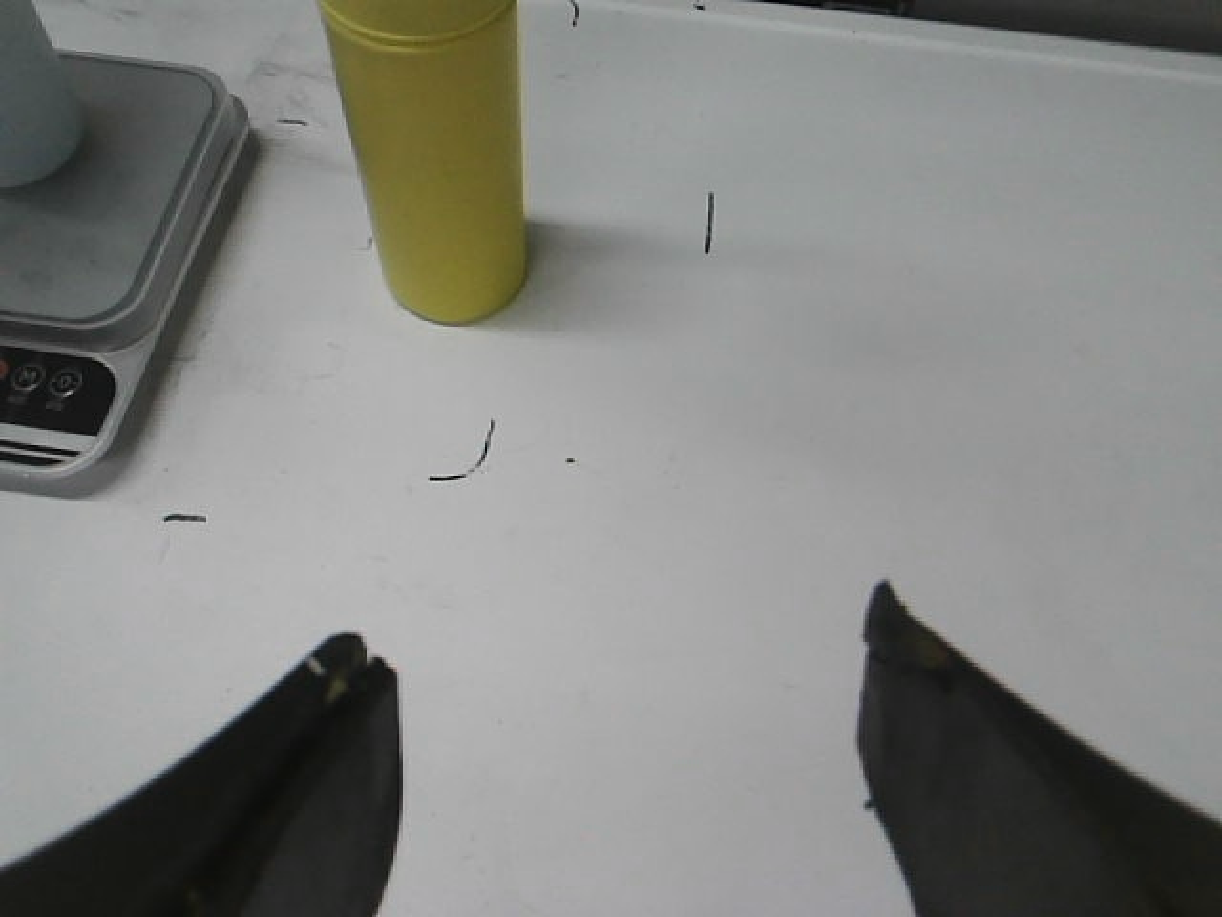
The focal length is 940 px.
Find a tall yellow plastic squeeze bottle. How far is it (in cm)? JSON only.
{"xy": [426, 67], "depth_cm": 29.8}
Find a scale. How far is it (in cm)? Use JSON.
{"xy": [104, 237], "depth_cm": 37.9}
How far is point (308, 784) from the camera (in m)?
0.088
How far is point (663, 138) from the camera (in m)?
0.479
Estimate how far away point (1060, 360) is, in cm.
42.3
